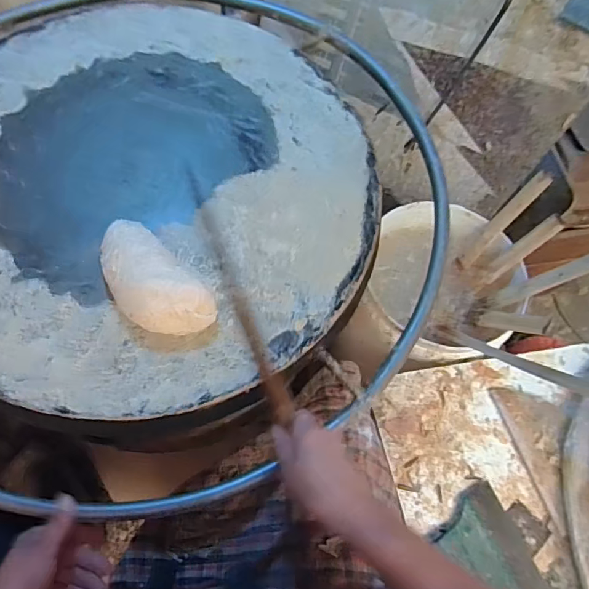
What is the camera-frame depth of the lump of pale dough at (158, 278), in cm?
52.0
